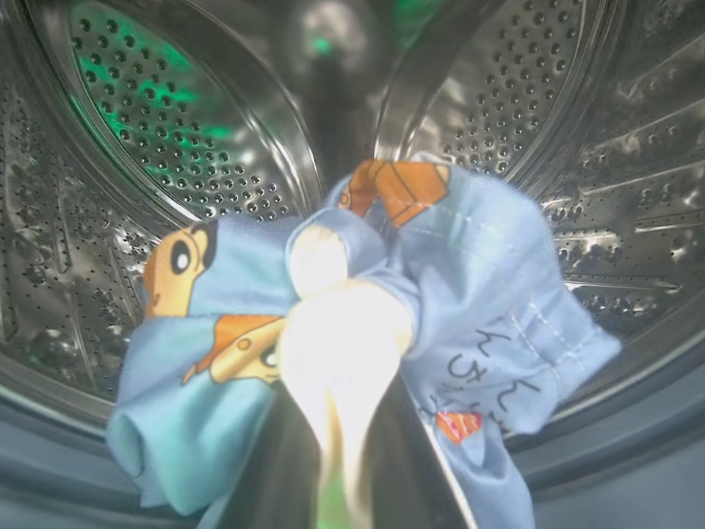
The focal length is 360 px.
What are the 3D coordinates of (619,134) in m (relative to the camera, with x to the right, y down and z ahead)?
(0.232, -0.113, 0.311)

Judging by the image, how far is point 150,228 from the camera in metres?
0.352

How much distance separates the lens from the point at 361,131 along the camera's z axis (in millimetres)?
340

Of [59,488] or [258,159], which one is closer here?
[59,488]

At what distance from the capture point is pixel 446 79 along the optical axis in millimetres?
330

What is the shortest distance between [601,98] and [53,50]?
1.519 feet

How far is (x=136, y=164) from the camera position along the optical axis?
1.135 feet

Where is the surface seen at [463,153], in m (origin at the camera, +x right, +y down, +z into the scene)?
(0.109, -0.109, 0.360)

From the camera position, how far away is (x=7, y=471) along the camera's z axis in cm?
11.3

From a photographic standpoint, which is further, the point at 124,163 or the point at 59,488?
the point at 124,163

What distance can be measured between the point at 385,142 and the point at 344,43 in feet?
0.298

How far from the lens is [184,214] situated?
381 mm

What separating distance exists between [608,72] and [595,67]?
1.1 cm

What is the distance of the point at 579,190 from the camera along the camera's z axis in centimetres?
34.0

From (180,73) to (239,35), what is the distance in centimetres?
6.7

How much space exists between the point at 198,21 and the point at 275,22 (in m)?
0.063

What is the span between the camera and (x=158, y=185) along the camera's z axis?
0.363 meters

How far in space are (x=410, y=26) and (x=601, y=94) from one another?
0.594 feet

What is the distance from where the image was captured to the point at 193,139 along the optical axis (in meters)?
0.346

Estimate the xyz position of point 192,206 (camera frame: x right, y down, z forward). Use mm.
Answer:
(-170, -61, 384)
